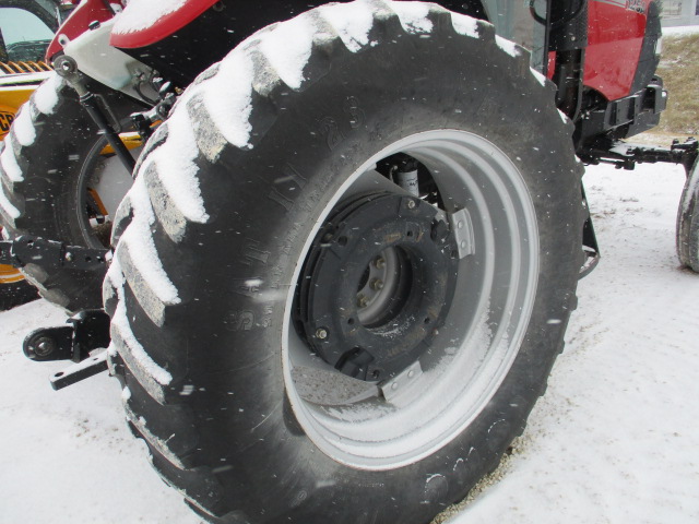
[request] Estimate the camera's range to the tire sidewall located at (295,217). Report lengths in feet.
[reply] About 6.4ft
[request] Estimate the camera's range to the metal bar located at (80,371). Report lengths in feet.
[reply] About 8.5ft
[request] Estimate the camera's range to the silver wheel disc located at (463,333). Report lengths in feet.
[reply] About 8.9ft
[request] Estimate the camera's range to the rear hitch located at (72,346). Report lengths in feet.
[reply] About 9.1ft
